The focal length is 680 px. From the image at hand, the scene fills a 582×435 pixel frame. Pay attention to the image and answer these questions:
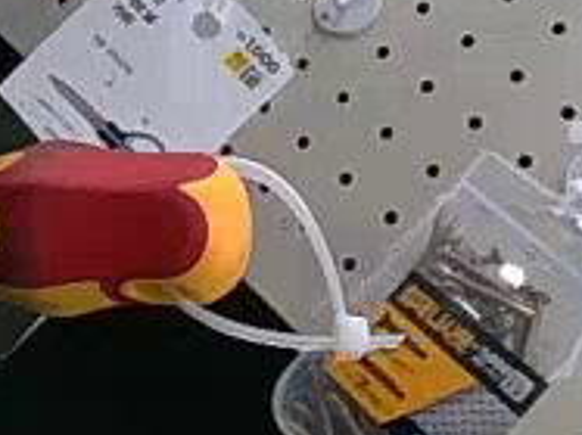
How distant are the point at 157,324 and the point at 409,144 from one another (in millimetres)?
160

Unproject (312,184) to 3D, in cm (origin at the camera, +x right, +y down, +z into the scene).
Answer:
(1.1, -1.6, 32.6)

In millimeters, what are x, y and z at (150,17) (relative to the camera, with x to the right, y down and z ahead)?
(-53, -76, 261)

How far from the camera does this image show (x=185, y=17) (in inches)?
10.33

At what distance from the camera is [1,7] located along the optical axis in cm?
41.1

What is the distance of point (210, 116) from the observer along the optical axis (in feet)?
0.876

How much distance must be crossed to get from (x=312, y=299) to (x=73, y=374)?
0.150m

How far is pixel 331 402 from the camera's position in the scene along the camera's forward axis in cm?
21.3

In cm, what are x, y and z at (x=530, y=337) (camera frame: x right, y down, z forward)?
(7.3, 3.7, 20.2)

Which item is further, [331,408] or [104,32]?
[104,32]

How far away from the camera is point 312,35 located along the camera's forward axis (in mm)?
341

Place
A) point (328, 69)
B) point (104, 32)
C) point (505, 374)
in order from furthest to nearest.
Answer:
point (328, 69) → point (104, 32) → point (505, 374)

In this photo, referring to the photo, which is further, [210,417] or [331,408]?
[210,417]

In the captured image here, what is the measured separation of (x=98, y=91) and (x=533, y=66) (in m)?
0.190

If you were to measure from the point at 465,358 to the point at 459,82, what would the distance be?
155 mm

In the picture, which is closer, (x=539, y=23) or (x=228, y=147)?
(x=539, y=23)

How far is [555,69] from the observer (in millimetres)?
300

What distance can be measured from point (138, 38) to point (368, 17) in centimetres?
12.3

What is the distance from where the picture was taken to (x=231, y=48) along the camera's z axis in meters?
0.266

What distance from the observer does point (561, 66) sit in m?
0.299

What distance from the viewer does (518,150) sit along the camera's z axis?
0.298 metres

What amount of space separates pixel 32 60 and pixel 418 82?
0.168 m

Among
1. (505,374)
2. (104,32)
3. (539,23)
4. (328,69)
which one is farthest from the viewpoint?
(328,69)
